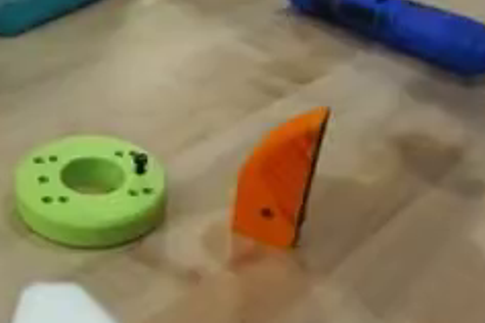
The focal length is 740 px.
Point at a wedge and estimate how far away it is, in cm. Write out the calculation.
Pixel: (281, 178)
Endpoints: (243, 163), (311, 180)
Size in the image = sqrt((311 - 243)**2 + (180 - 163)**2) = 70 px
True size ~ 3.9 cm
Distance from the camera = focal length * true size / size in the image = 740 * 3.9 / 70 = 41.2 cm
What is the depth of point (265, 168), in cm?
41.0
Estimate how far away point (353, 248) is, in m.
0.445
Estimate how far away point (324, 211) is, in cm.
47.1
